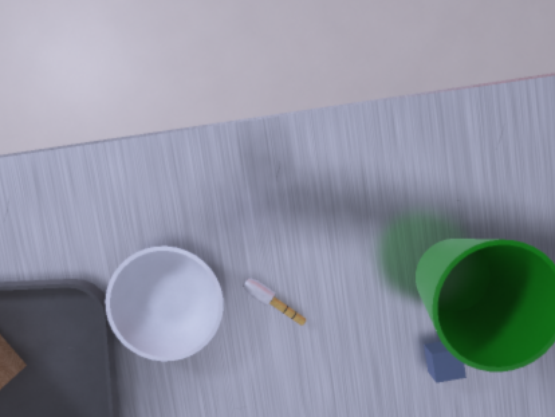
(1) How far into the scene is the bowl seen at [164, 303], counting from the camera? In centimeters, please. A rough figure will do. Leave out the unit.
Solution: 43
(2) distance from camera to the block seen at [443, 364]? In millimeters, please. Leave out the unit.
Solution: 425
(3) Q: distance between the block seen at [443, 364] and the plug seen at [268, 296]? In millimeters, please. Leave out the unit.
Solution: 130
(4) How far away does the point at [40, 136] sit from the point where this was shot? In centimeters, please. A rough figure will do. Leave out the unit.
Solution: 102
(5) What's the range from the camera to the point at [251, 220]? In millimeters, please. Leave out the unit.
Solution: 434
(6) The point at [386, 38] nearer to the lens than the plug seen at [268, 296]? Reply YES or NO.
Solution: NO
